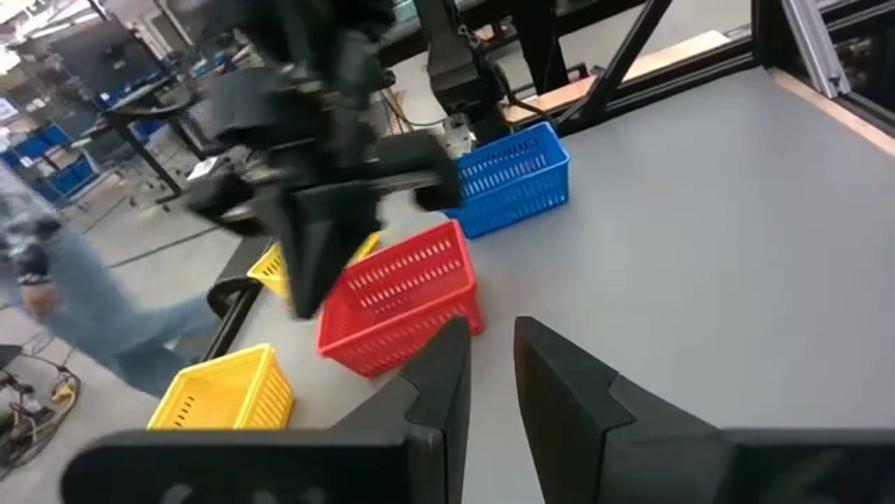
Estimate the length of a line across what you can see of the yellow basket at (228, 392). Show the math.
Actual size ≈ 13.2 cm
Edges: (169, 387), (290, 387)
Apparent size = 290 − 169 = 121 px
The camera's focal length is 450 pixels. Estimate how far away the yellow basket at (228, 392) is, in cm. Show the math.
Distance from the camera = focal length × actual size ÷ apparent size = 450 × 13.2 ÷ 121 = 49.1 cm
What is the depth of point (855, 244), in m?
0.35
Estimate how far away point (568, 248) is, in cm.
48.2
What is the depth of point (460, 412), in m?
0.07
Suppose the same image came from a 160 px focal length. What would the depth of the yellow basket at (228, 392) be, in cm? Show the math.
Distance from the camera = focal length × actual size ÷ apparent size = 160 × 13.2 ÷ 121 = 17.5 cm
